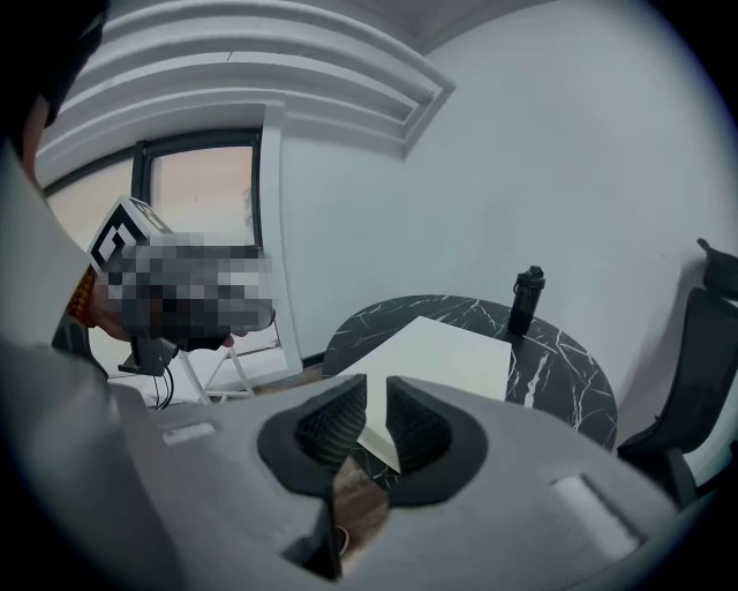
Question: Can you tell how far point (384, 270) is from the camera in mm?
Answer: Approx. 1461 millimetres

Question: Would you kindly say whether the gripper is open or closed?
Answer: Slightly open.

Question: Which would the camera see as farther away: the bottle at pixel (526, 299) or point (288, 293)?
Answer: Point (288, 293)

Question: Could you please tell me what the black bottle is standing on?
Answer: The black bottle is standing on the round, dark marble-patterned table.

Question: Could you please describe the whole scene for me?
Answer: This is a wide-angle view over a gripper in a room with pale walls and a dark-framed window. A round, dark marble-patterned table holds a flat white item and a black bottle, with a dark chair to the right. On the left, a hand holds a pixelated device near a black-and-white patterned marker.

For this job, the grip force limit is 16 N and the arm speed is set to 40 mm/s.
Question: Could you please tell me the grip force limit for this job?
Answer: The grip force limit for this job is 16 N.

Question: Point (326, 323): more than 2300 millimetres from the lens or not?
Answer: No

